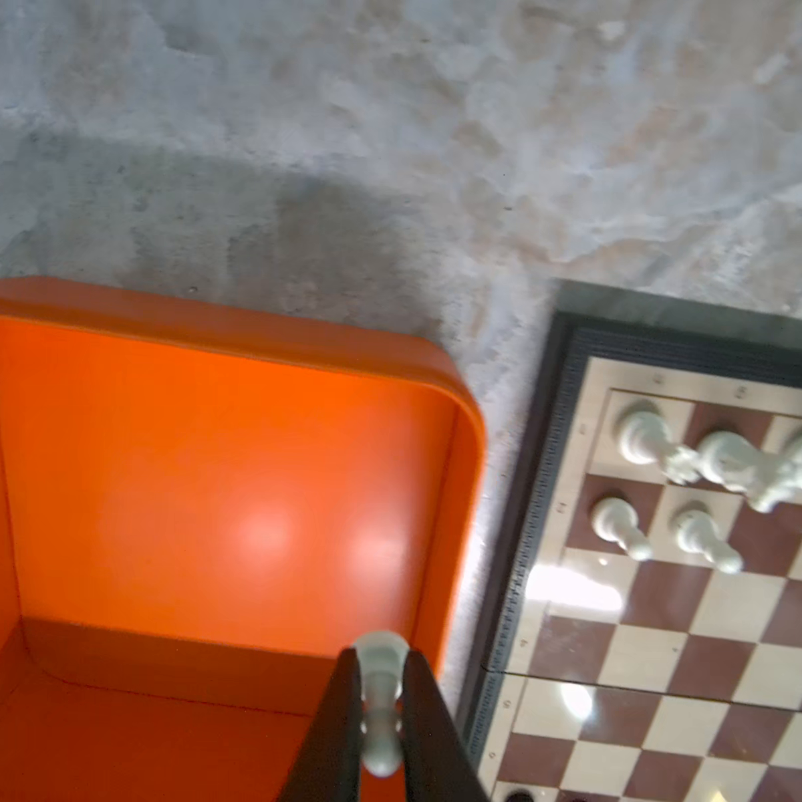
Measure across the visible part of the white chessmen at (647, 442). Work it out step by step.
Actual span ≈ 2.9 cm
Endpoints: (623, 418), (687, 482)
Span in the image = √((687 - 623)² + (482 - 418)²) = 91 px
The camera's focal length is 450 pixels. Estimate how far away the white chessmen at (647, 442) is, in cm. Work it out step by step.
Distance from the camera = focal length · actual span / span in the image = 450 · 2.9 / 91 = 14.3 cm
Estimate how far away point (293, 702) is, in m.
0.22
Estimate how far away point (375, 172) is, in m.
0.16
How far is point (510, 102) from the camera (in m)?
0.15
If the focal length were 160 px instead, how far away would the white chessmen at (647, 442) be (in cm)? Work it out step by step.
Distance from the camera = focal length · actual span / span in the image = 160 · 2.9 / 91 = 5.1 cm
